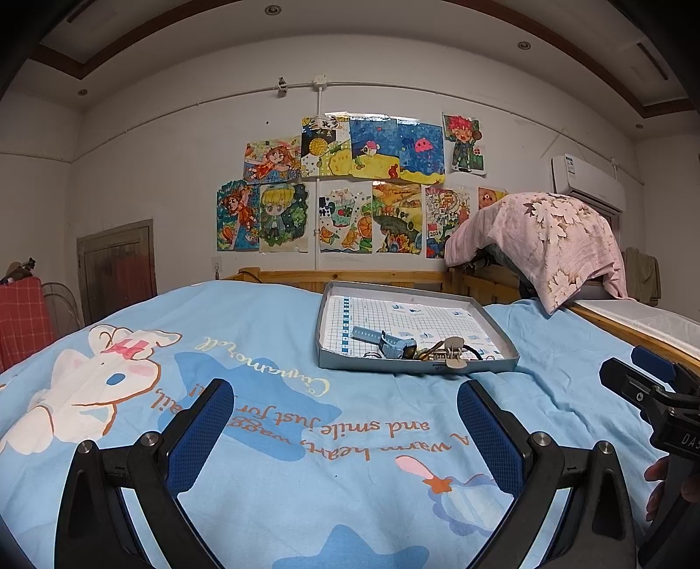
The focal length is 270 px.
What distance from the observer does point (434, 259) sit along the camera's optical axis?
133.4 cm

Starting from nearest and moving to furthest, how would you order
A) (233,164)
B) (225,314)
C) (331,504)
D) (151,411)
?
(331,504), (151,411), (225,314), (233,164)

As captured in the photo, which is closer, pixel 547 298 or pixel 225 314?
pixel 225 314

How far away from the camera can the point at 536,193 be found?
684 mm

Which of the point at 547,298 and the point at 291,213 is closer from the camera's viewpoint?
the point at 547,298

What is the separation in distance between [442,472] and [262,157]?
1458mm

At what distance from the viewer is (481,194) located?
1.251m

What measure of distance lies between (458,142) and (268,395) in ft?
4.938

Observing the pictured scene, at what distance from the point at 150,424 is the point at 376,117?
150.5 cm

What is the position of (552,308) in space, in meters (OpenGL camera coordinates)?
(0.493, -0.008, -0.506)

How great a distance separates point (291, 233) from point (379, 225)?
1.450 ft

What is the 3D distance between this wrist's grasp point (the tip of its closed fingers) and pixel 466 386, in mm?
59

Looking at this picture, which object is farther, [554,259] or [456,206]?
[456,206]

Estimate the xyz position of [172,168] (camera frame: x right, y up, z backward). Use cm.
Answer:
(-101.7, 80.1, -119.0)

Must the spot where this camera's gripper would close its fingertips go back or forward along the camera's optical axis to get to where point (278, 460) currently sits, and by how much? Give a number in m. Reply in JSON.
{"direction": "forward", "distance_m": 0.059}

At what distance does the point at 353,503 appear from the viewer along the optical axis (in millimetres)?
150

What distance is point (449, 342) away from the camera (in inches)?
15.08

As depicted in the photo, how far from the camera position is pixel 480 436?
0.269 ft

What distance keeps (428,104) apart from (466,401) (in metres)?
1.595

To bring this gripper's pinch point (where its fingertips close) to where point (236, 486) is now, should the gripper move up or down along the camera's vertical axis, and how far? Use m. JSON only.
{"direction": "down", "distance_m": 0.100}

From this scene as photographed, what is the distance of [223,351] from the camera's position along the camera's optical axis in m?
0.333

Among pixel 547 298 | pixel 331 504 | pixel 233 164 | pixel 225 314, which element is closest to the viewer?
pixel 331 504

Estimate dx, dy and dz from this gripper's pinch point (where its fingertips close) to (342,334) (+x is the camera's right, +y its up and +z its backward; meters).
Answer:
(-0.005, -0.016, -0.337)

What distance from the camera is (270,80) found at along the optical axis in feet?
3.564

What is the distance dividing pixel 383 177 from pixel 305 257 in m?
0.570

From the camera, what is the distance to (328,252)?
132.3cm

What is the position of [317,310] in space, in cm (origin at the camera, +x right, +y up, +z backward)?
(-5.5, -1.0, -51.4)
